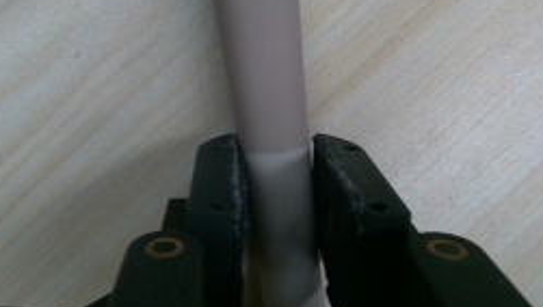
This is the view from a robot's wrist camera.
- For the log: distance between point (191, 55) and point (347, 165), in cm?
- The 3D distance between point (191, 55) and point (347, 165) comes to 4.8 cm.
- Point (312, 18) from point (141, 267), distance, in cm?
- Point (312, 18) and point (141, 267) are 7.3 cm apart.
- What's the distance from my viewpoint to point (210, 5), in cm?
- From the lens, point (210, 5) is about 10.9 cm away.
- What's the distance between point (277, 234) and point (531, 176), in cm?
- As the crow flies, point (277, 234) to point (531, 176) is 7.1 cm.
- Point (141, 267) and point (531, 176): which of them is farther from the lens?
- Of point (141, 267) and point (531, 176), the more distant from the viewpoint is point (531, 176).
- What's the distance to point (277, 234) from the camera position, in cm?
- Relative to the camera, point (277, 234) sits at a depth of 9.0 cm.
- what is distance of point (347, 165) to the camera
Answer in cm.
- The scene depth at point (347, 165) is 8.5 cm.
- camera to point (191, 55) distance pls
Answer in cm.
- From the lens, point (191, 55) is about 10.9 cm away.
